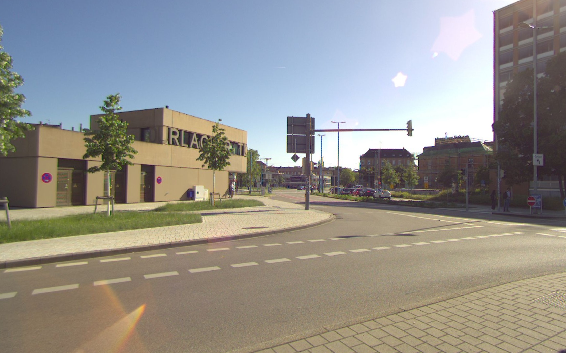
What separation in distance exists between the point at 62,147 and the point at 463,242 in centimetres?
2207

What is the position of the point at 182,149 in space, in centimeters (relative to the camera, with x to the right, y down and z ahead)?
(-891, -230, 2991)

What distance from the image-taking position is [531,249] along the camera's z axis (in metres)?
7.19

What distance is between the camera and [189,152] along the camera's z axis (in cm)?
3069

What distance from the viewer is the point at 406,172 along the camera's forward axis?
6007 centimetres

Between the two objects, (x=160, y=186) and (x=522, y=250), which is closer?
(x=522, y=250)

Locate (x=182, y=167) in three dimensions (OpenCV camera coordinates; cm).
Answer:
(-893, -77, 2983)

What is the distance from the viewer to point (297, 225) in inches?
472

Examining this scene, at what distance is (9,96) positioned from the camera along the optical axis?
9.86 meters

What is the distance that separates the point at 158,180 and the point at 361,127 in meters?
16.6

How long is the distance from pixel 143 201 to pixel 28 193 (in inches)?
260

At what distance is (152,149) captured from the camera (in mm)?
26824

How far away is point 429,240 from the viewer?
28.6 ft

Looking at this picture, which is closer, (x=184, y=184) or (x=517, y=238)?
(x=517, y=238)

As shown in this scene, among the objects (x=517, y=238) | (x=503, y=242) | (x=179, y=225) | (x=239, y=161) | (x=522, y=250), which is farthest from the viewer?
(x=239, y=161)

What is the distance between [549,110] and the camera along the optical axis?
3609 centimetres

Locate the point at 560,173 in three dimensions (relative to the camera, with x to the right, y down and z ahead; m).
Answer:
(34.25, -0.29, 39.69)

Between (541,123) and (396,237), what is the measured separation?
3830 centimetres

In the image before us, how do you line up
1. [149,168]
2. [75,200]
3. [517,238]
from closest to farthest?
[517,238] < [75,200] < [149,168]

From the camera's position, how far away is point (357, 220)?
1388 cm

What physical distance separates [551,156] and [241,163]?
3355 centimetres

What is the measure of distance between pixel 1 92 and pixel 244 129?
97.0 feet

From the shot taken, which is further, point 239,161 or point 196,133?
point 239,161
